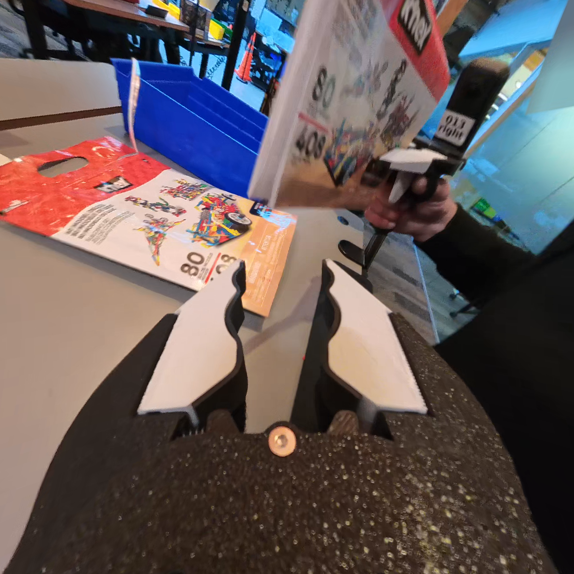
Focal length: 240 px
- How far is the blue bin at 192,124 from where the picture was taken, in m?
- ~0.390 metres.
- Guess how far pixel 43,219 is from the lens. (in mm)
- ~260 millimetres.
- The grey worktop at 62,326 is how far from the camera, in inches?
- ~8.6 inches.
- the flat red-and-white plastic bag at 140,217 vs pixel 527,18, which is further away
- Pixel 527,18.
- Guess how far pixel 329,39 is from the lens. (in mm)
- ~117 millimetres.
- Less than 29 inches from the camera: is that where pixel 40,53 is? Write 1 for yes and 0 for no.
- 0
